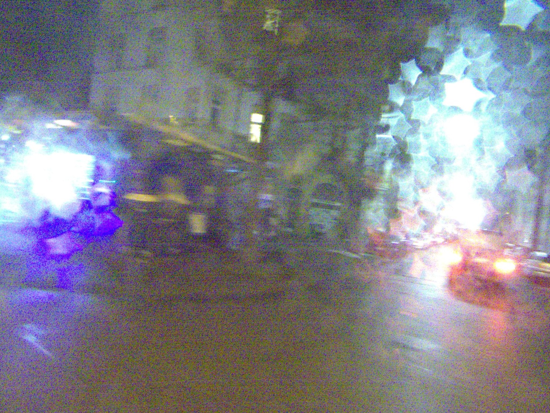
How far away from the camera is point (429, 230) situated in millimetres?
75173

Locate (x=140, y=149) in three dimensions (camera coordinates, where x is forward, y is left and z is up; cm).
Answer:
(812, 311, 127)

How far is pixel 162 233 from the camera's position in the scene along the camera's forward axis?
293 inches

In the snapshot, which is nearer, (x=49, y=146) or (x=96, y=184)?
(x=96, y=184)

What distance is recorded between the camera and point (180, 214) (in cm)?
778

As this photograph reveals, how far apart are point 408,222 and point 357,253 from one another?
3638 cm

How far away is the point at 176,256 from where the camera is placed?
7937 millimetres

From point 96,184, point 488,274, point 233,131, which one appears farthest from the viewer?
point 233,131

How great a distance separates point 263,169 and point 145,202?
2635mm

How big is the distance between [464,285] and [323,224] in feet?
47.8

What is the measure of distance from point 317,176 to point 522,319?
18066mm

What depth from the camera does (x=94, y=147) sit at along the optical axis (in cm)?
812

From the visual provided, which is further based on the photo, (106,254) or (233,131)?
(233,131)

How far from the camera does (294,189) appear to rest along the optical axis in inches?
947

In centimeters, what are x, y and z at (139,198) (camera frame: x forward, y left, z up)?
(718, 279, 15)

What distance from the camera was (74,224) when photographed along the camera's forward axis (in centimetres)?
850

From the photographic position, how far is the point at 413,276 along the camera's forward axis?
38.1 ft

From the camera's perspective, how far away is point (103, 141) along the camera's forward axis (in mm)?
8122

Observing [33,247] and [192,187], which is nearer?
[33,247]

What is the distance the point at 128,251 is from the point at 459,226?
33.6ft

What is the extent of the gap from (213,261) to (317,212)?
17.6 metres

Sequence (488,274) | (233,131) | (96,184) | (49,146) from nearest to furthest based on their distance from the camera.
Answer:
(96,184)
(49,146)
(488,274)
(233,131)

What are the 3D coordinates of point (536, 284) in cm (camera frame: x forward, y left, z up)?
(1431, -1162, -334)
